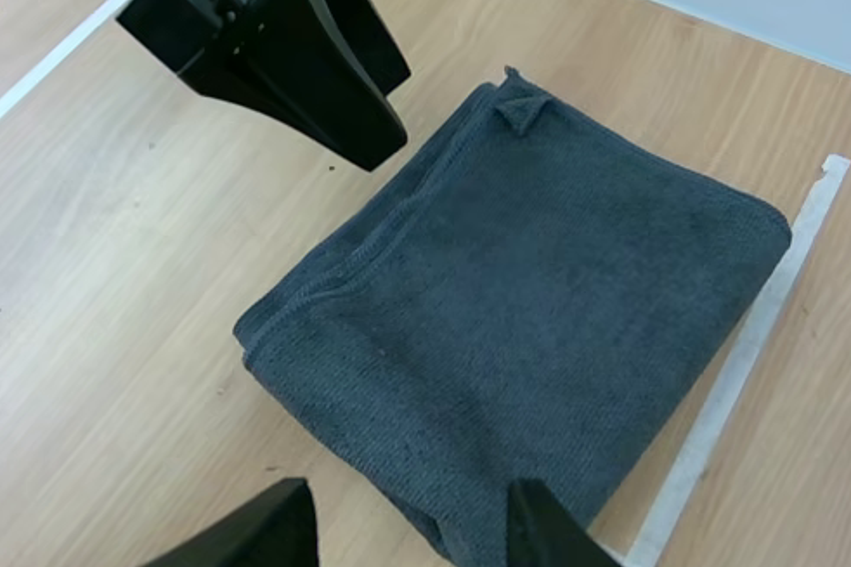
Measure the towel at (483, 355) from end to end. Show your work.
Actual size ≈ 20.6 cm
Opposite edges: (364, 474), (675, 165)
Size in the image = √((675 - 364)² + (474 - 165)²) = 438 px
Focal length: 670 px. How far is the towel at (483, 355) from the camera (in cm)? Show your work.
Depth = focal length · actual size / size in the image = 670 · 20.6 / 438 = 31.5 cm
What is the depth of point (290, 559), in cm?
10.6
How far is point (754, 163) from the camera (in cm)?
35.6
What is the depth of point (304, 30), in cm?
21.4
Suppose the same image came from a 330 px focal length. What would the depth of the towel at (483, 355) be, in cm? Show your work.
Depth = focal length · actual size / size in the image = 330 · 20.6 / 438 = 15.5 cm
